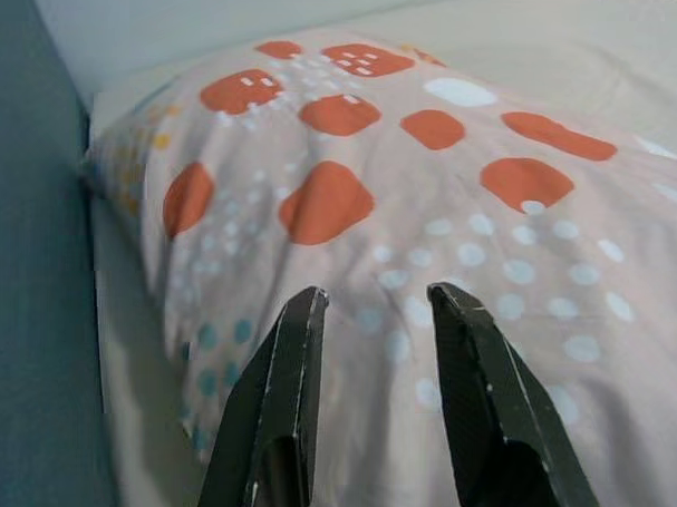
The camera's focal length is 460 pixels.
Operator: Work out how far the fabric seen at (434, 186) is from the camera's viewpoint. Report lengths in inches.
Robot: 9.4
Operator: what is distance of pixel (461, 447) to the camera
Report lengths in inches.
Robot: 3.2
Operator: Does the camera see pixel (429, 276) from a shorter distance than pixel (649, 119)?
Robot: Yes.
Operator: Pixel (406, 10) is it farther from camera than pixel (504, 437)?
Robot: Yes.
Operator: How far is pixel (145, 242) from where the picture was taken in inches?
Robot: 11.6
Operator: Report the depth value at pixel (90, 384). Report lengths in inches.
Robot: 12.2
